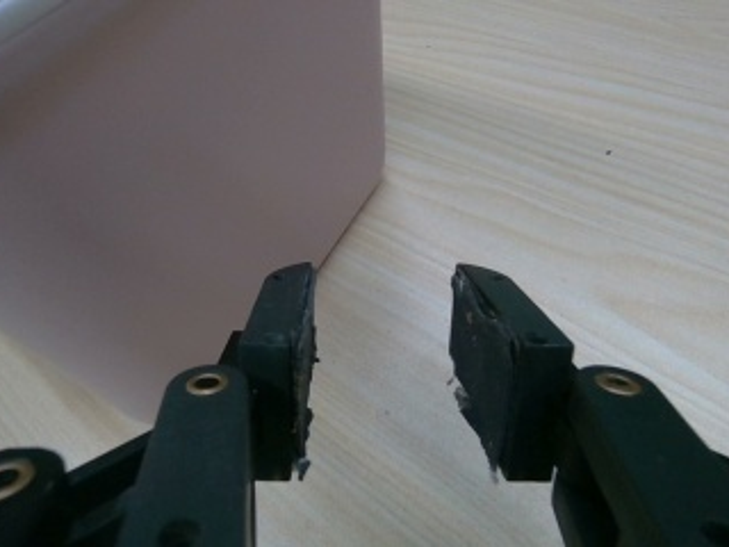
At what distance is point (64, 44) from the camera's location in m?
0.065

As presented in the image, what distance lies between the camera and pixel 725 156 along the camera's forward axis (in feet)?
0.696

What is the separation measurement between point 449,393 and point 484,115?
0.466ft

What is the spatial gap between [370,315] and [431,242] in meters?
0.041

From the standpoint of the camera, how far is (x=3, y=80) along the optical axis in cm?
6.1

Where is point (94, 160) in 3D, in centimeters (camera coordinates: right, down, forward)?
(-4.3, -1.8, 7.6)

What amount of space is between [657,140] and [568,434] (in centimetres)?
19.5

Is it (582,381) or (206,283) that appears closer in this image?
(582,381)

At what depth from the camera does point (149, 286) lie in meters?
0.096

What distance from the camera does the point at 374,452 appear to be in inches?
6.01

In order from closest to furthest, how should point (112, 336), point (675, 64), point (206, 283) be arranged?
point (112, 336) < point (206, 283) < point (675, 64)

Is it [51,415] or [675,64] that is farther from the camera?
[675,64]

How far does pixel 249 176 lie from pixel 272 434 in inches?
2.71

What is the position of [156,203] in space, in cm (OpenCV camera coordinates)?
(-4.7, -1.6, 10.9)

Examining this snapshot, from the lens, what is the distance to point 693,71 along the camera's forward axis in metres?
0.247

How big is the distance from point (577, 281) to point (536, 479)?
0.118m

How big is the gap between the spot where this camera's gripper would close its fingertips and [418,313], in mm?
69

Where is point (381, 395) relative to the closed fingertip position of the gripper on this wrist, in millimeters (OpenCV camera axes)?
(2, 34, 50)

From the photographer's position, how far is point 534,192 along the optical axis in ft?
0.685

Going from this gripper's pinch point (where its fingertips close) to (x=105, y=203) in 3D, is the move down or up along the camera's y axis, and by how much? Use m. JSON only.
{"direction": "up", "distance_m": 0.018}

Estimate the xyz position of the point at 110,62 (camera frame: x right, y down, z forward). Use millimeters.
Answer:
(-38, -32, 72)

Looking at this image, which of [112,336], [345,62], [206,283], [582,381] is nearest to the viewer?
[582,381]

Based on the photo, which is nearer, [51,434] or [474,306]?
[474,306]

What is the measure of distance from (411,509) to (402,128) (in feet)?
0.551

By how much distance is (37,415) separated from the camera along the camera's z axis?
167 millimetres

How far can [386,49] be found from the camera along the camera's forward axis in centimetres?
27.9

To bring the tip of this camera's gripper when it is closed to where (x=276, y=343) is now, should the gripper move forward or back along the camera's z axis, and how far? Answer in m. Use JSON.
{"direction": "back", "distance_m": 0.041}
